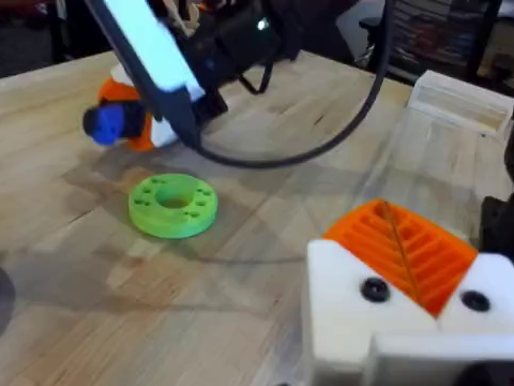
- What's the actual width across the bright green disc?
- 8.7 centimeters
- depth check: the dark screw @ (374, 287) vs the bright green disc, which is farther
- the bright green disc
